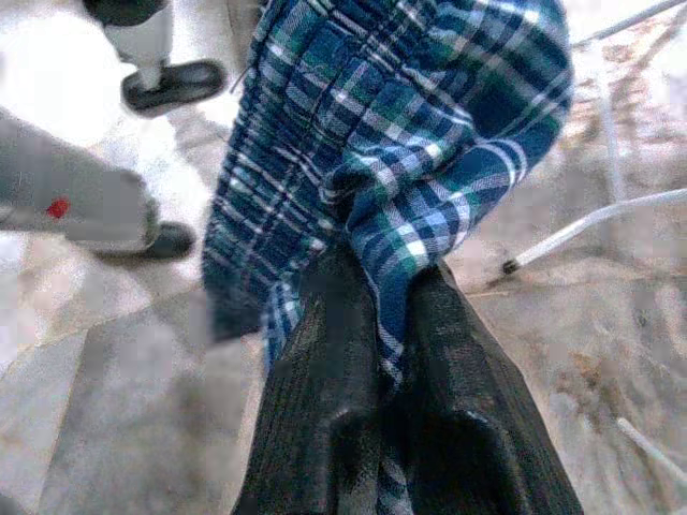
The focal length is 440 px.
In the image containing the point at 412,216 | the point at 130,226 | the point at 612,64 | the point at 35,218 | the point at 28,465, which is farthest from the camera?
the point at 612,64

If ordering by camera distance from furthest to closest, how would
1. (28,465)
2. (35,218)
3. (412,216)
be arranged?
1. (28,465)
2. (35,218)
3. (412,216)

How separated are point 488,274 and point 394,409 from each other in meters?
0.898

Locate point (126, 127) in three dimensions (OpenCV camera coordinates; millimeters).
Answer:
(-393, -228, 800)

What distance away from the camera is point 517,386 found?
6.1cm

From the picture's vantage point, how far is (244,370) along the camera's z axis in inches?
32.33

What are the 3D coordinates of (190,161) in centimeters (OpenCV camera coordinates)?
(-28.0, -16.8, 81.3)

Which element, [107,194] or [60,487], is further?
[60,487]

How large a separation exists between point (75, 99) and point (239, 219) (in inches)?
33.35

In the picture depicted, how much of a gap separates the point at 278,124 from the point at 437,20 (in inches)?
1.66

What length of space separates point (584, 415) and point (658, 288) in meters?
0.333

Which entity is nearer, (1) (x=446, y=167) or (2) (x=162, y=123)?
(1) (x=446, y=167)

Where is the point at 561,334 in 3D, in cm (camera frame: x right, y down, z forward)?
(47.4, 17.6, 93.6)

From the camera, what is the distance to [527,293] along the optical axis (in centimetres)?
92.5

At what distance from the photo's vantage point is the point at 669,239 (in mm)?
987

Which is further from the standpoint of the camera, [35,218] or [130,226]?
[130,226]

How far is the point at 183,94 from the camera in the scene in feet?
2.636

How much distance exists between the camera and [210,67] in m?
0.813

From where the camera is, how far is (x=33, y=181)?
0.313 m

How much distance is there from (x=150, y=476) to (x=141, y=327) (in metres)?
0.273

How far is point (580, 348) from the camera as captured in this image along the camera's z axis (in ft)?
3.092

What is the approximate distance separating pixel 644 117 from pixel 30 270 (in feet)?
4.250

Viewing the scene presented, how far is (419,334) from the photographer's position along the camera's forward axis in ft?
0.210
